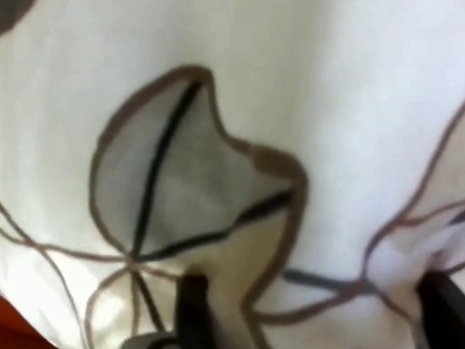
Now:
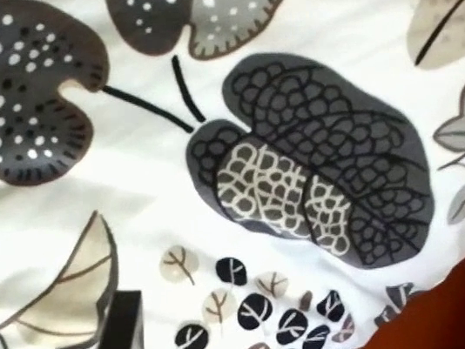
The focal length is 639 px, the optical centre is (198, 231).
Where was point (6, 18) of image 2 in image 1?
out of view
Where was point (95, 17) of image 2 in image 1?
out of view
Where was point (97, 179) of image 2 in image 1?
out of view
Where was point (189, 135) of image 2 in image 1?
out of view
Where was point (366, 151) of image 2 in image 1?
out of view
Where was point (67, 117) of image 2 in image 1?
out of view
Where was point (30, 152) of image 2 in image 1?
out of view
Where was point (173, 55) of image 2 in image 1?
out of view
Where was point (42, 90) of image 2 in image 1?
out of view
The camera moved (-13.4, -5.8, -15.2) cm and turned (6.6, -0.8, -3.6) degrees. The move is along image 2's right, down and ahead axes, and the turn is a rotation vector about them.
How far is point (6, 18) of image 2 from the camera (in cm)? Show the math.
In image 1: out of view, so can't triangulate
Depth ≈ 33.7 cm
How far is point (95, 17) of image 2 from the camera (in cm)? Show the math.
In image 1: out of view, so can't triangulate
Depth ≈ 32.6 cm
